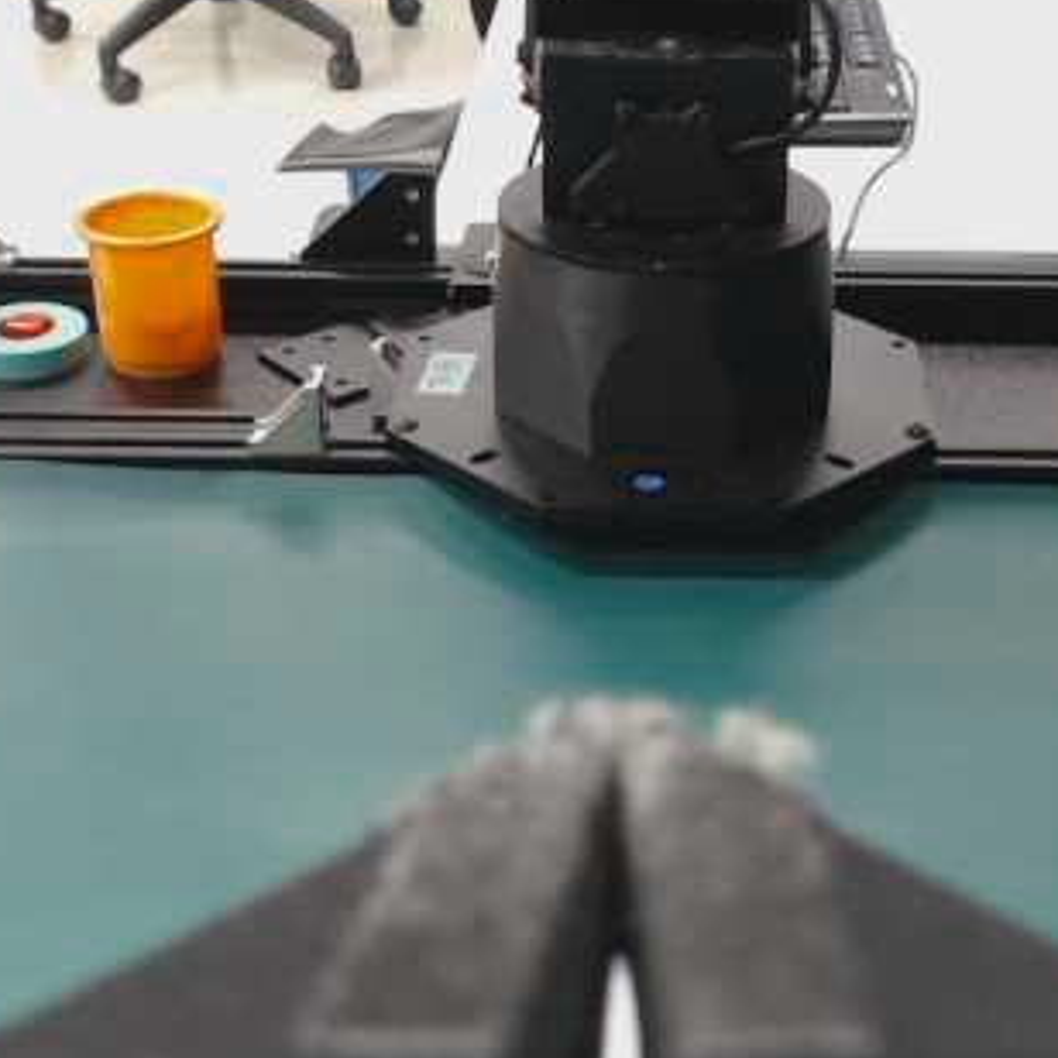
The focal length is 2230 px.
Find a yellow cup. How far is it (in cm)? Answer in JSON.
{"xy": [152, 242], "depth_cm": 87.6}
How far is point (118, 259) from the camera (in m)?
0.88
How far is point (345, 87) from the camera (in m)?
3.31
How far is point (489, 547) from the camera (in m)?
0.79
